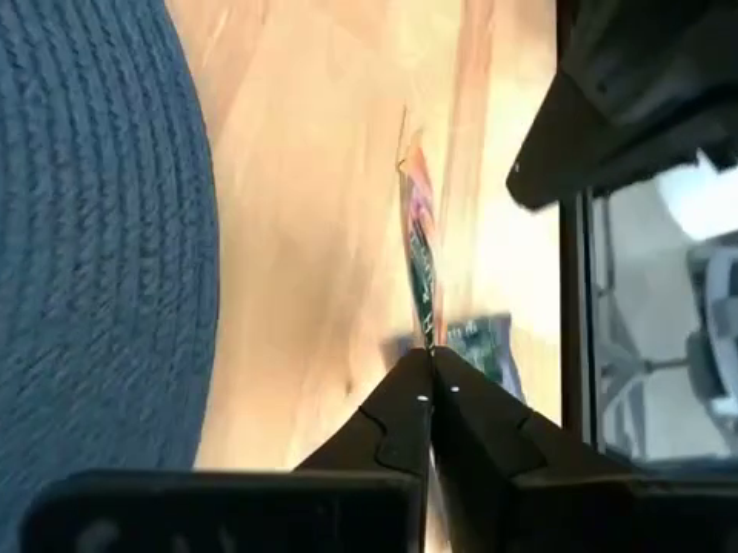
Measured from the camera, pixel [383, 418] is 7.0 cm away.
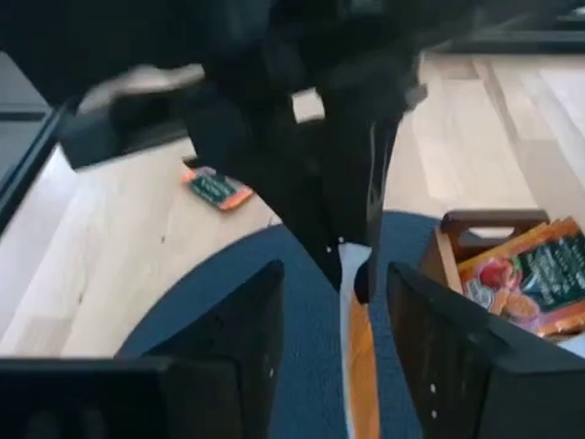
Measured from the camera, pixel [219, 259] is 31.9 cm away.
